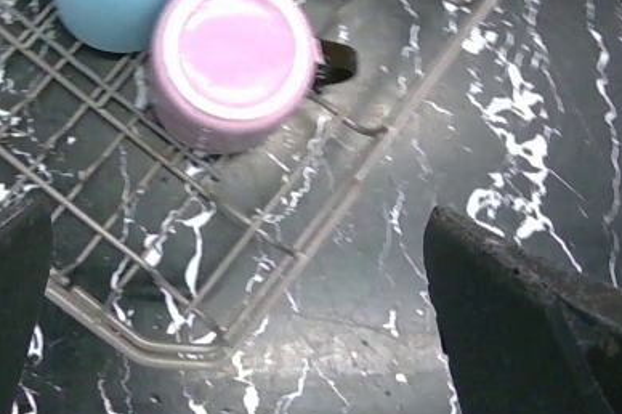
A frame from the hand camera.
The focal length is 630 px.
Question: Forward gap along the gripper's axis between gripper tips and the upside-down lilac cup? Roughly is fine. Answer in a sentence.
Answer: The remaining forward travel before the fingers are even with the upside-down lilac cup is 6 in.

